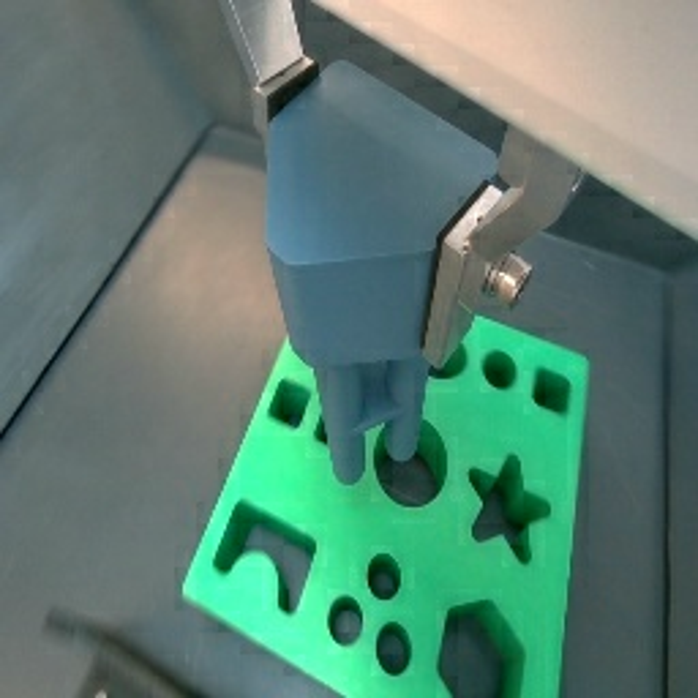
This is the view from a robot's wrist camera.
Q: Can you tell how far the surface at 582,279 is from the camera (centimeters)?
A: 42.2 cm
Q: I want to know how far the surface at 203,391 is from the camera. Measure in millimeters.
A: 390 mm
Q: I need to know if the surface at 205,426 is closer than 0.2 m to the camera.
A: no
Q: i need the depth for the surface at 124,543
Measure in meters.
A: 0.335 m
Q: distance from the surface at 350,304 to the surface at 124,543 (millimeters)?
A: 297 mm
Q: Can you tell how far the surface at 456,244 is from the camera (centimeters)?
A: 11.6 cm
